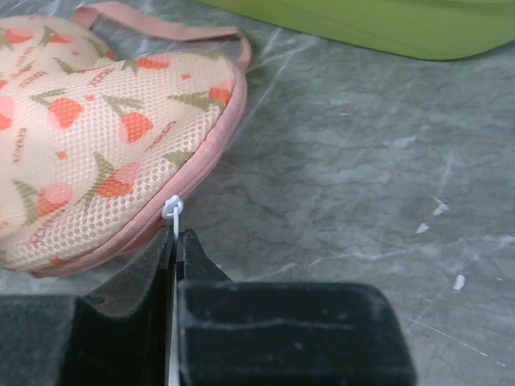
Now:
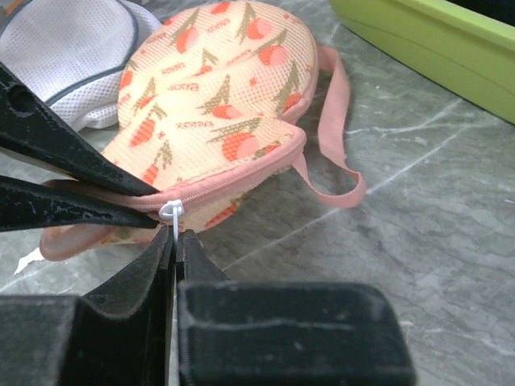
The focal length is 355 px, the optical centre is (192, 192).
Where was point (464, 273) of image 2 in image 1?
[325, 197]
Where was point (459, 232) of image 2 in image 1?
[312, 159]
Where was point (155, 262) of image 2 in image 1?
on the gripper
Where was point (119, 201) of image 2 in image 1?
moved
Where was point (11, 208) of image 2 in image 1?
moved
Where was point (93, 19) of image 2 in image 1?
out of view
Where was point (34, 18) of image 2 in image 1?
out of view
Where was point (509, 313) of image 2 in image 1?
[368, 219]
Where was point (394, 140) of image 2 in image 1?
hidden
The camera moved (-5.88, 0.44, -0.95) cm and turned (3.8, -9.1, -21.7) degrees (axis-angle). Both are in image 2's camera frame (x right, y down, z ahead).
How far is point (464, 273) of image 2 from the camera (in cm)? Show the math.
In image 1: (325, 197)
Lens distortion: small
Without the rotation = (325, 197) rotated by (-3.8, 9.1, 21.7) degrees = (377, 286)
Shift in x = 377 − 464 = -87 px
Pixels from centre = 377 − 192 = 185 px
Depth = (focal length × move right − pixels from centre × move ahead) / shift = (355 × (-5.88) − 185 × (-0.95)) / (-87) = (-2087.4 − (-175.75)) / (-87) = -1911.65 / (-87) = 22.0 cm
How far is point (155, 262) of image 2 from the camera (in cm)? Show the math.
In image 1: it moves with the camera, so can't triangulate
Estimated depth ≈ 10.1 cm
